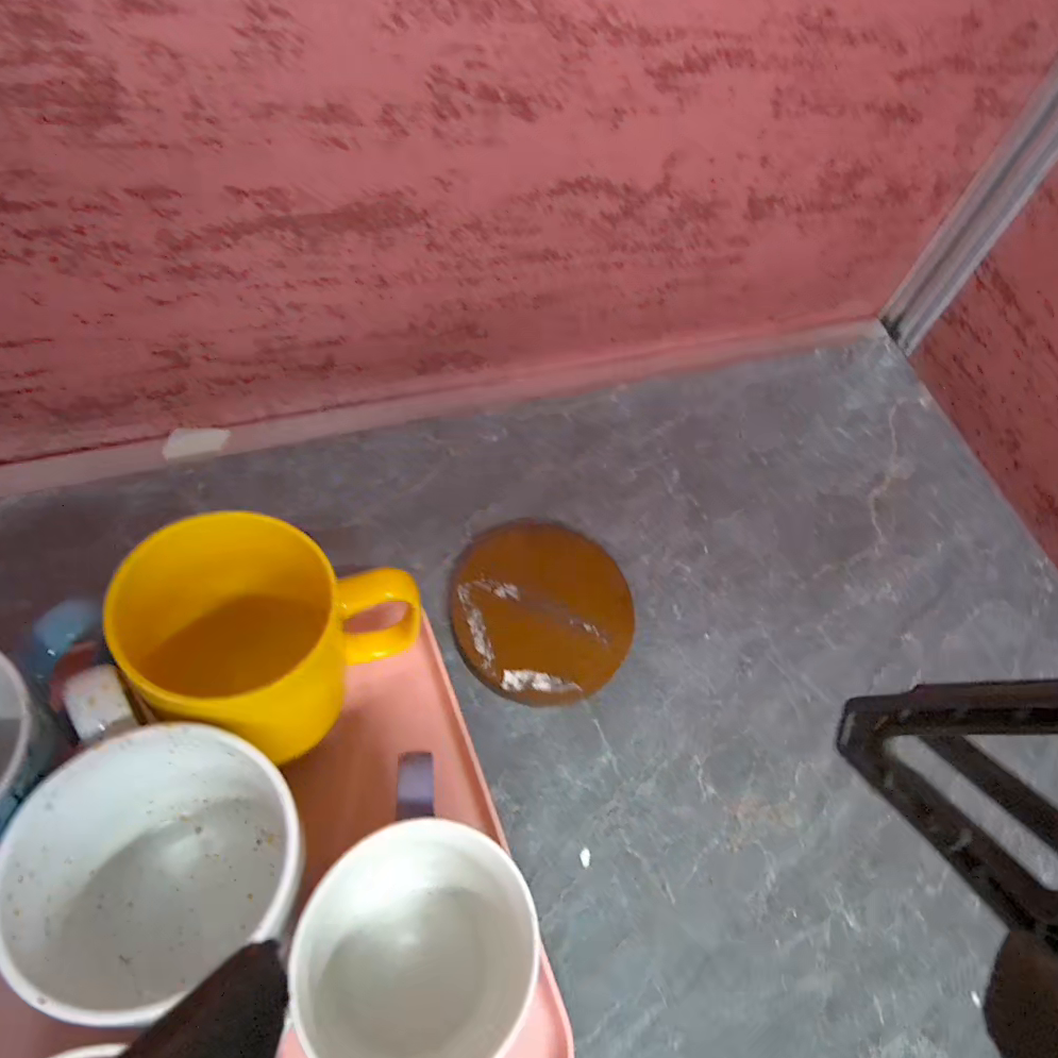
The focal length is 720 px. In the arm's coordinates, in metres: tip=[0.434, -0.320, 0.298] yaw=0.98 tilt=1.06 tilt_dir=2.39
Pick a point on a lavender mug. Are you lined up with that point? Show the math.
Lavender mug: at (413, 964)
Going straight down, the gripper lands at: (471, 1039)
Offset right in the image ≈ -0.024 m
Offset up in the image ≈ 0.029 m
Image right, in the arm's axes = (cos(yaw), sin(yaw)) = (cos(0.98), sin(0.98)) = (0.557, 0.830)
Image up, in the arm's axes = (-sin(yaw), cos(yaw)) = (-0.830, 0.557)
Move = offset right × image right + offset up × image up = -0.024 × (0.557, 0.830) + 0.029 × (-0.830, 0.557) = (-0.037, -0.004) m
Target = tip + move = (0.434, -0.320) + (-0.037, -0.004) = (0.397, -0.324) m
Distance to move = √((-0.037)² + (-0.004)²) = 0.037 m
Lined up (within 0.02 m)? 0.037 ≥ 0.02, so no
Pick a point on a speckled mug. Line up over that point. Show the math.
Speckled mug: at (145, 875)
Going straight down, the gripper lands at: (471, 1039)
Offset right in the image ≈ -0.139 m
Offset up in the image ≈ 0.057 m
Image right, in the arm's axes = (cos(yaw), sin(yaw)) = (cos(0.98), sin(0.98)) = (0.557, 0.830)
Image up, in the arm's axes = (-sin(yaw), cos(yaw)) = (-0.830, 0.557)
Move = offset right × image right + offset up × image up = -0.139 × (0.557, 0.830) + 0.057 × (-0.830, 0.557) = (-0.125, -0.084) m
Target = tip + move = (0.434, -0.320) + (-0.125, -0.084) = (0.309, -0.404) m
Distance to move = √((-0.125)² + (-0.084)²) = 0.151 m
Lined up before moving (within 0.02 m)? 0.151 ≥ 0.02, so no
